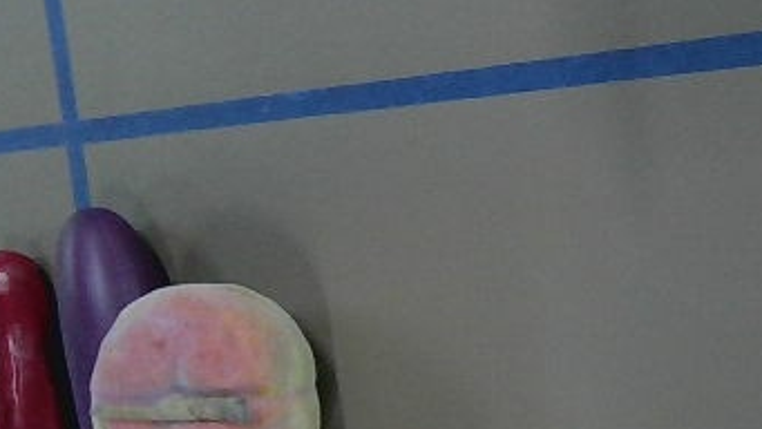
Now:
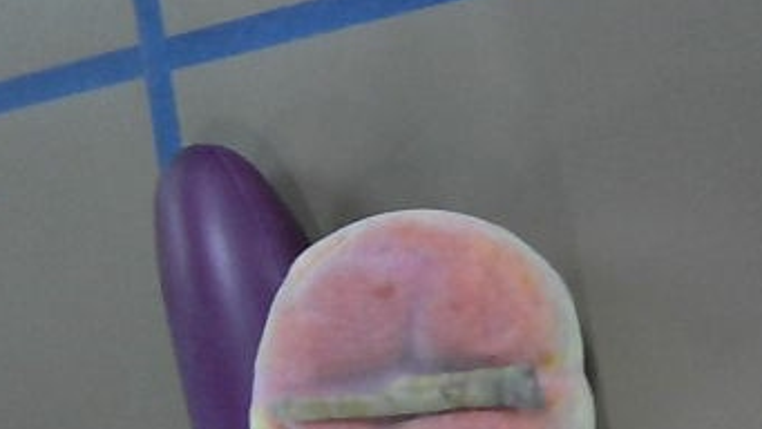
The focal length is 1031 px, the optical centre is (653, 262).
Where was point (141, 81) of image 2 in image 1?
[63, 148]
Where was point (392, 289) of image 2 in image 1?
[164, 342]
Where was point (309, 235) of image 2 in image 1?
[165, 274]
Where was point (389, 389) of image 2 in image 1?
[159, 405]
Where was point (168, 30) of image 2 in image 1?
[81, 115]
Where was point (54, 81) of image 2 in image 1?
[10, 139]
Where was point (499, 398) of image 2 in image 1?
[223, 416]
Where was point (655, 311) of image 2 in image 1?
[371, 350]
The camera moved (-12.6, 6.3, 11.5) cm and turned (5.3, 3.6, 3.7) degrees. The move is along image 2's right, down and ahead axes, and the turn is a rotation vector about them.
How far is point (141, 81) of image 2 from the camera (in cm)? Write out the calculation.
Same point in image 1: (63, 148)
Lens distortion: small
Corrected for the turn = (63, 148) rotated by (-5.3, -3.6, -3.7) degrees = (-27, 283)
Disparity in y = 283 - 81 = 202 px
Pixels from centre = 283 - 262 = 21 px
Depth = (focal length × move down - pixels from centre × move ahead) / disparity = (1031 × 6.3 - 21 × 11.5) / 202 = (6495.3 - 241.5) / 202 = 6253.8 / 202 = 31.0 cm
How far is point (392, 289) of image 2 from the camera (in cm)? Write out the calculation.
Same point in image 1: (164, 342)
Lens distortion: small
Corrected for the turn = (164, 342) rotated by (-5.3, -3.6, -3.7) degrees = (85, 478)
Disparity in x = 85 - 392 = -307 px
Pixels from centre = 85 - 653 = -568 px
Depth = (focal length × move right - pixels from centre × move ahead) / disparity = (1031 × (-12.6) - (-568) × 11.5) / (-307) = (-12990.6 - (-6532)) / (-307) = -6458.6 / (-307) = 21.0 cm
